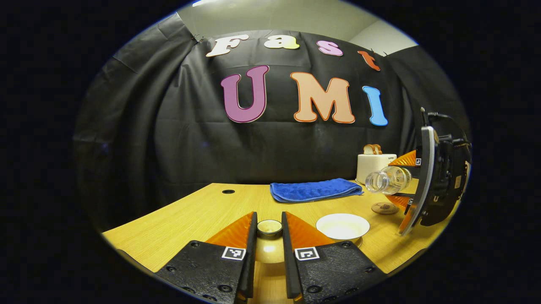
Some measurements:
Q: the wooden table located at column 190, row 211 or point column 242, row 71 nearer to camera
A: the wooden table located at column 190, row 211
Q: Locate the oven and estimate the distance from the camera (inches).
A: not visible
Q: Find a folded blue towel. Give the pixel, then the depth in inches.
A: column 315, row 190, 18.3 inches
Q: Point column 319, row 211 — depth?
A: ~13.1 inches
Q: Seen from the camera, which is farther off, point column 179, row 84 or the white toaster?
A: point column 179, row 84
